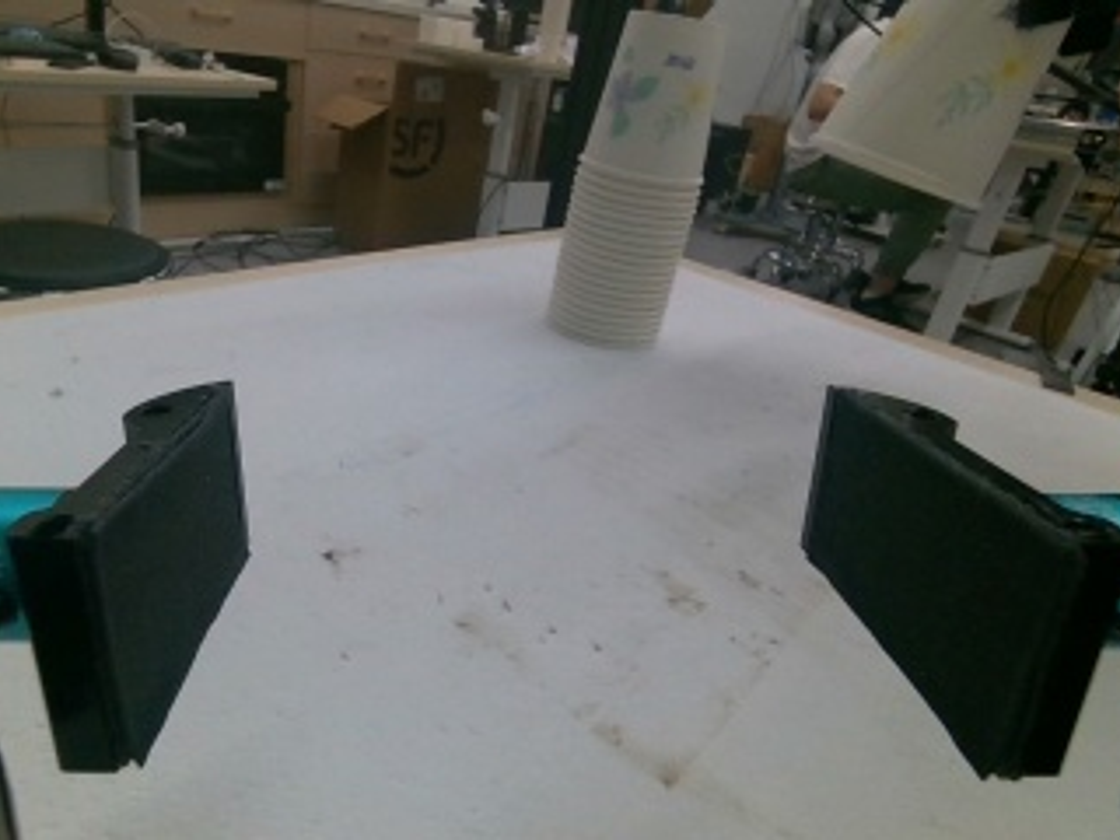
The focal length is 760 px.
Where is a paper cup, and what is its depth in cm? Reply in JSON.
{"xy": [925, 117], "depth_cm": 27.9}
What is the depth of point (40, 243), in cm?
111.7
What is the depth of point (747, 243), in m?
3.494
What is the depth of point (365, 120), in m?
2.380
